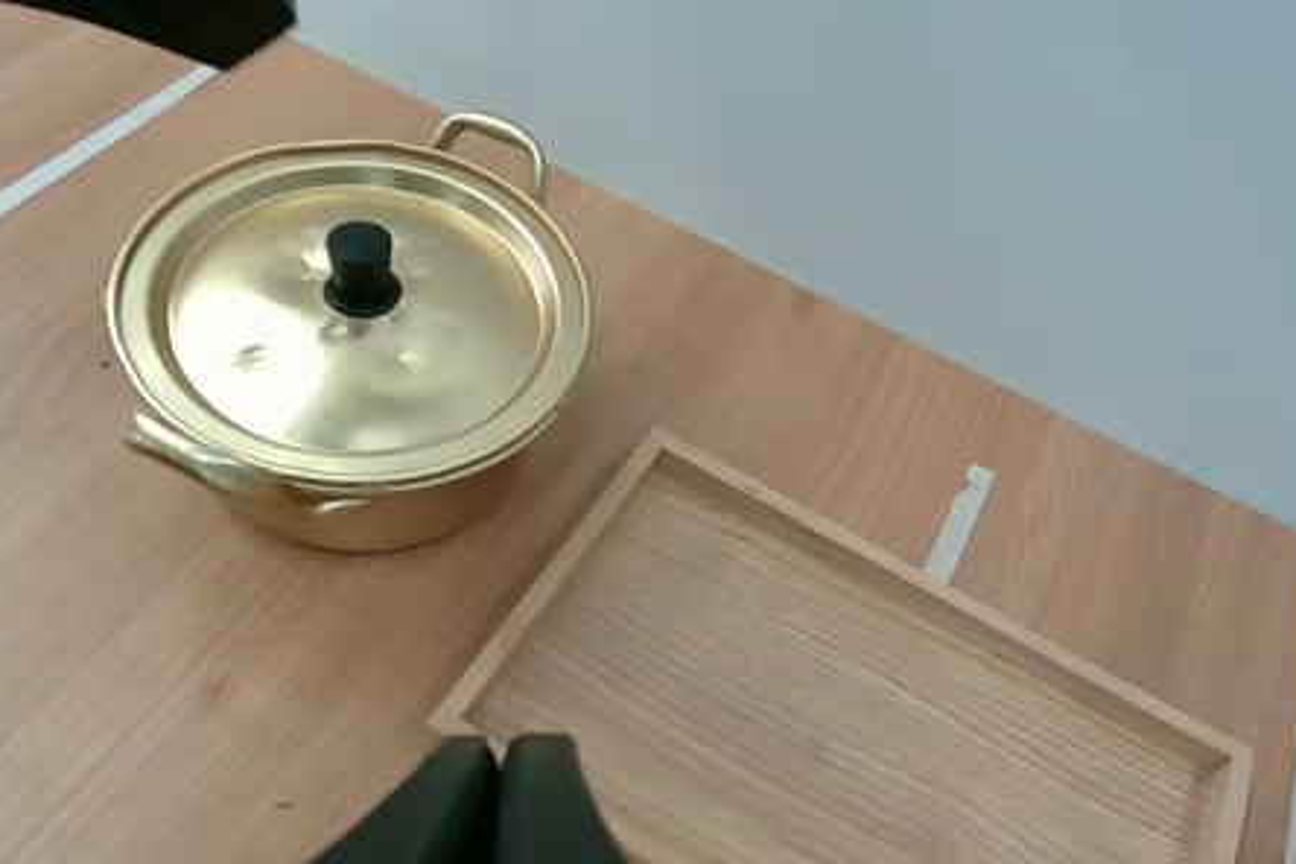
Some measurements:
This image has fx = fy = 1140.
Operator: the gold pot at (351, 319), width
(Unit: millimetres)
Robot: Probably around 161 millimetres.
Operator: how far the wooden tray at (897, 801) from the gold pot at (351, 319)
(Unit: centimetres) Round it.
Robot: Close to 26 centimetres.
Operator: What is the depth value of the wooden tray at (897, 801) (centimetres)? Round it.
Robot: Maybe 40 centimetres.
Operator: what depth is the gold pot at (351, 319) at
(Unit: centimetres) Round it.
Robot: It's 40 centimetres away.
